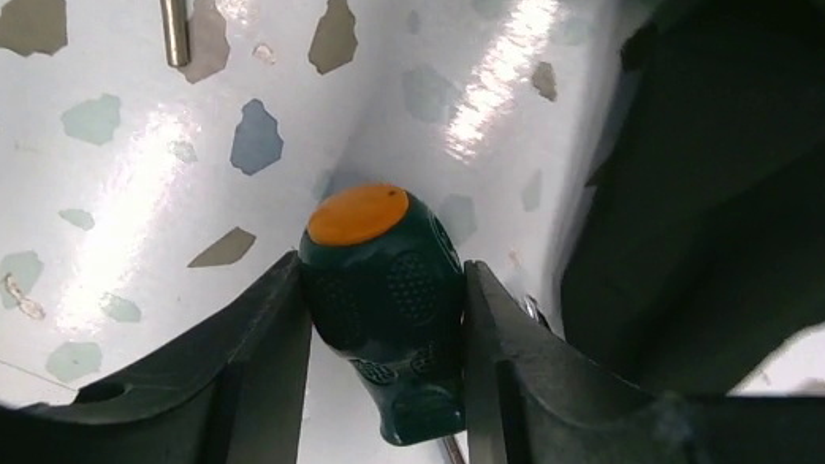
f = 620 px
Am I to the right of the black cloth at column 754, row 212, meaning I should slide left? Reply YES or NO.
NO
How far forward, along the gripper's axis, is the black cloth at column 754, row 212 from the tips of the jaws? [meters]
About 0.009 meters.
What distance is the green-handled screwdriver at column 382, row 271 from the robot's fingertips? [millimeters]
roughly 23 millimeters
